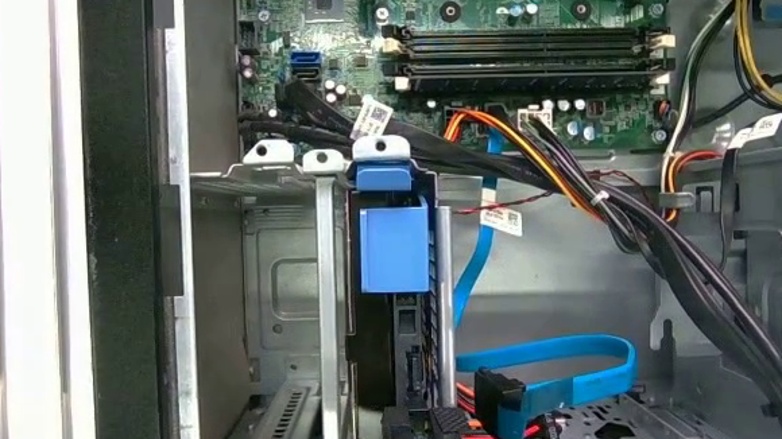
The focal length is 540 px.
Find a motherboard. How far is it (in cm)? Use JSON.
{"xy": [430, 7], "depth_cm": 30.8}
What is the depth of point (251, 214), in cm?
32.1
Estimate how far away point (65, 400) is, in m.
0.328
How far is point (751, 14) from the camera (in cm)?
32.1
